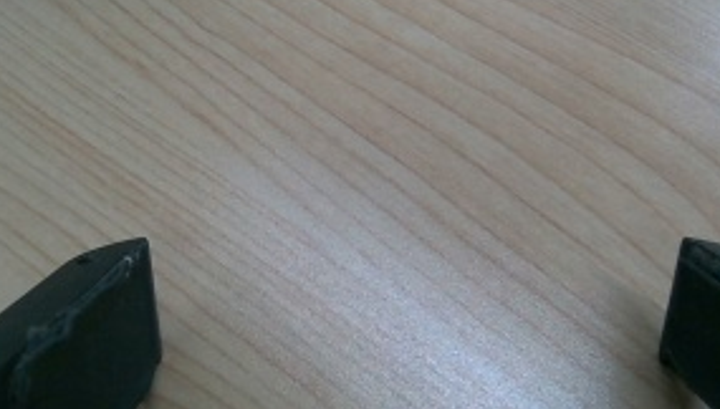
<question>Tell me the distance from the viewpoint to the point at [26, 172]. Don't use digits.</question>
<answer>Twelve centimetres</answer>
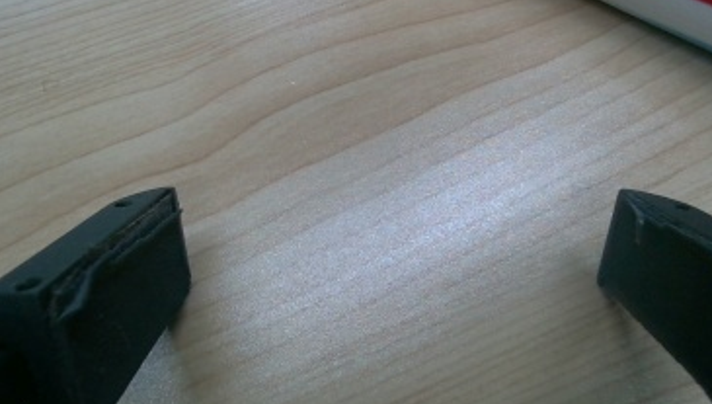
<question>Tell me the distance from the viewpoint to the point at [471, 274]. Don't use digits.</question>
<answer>Ten centimetres</answer>
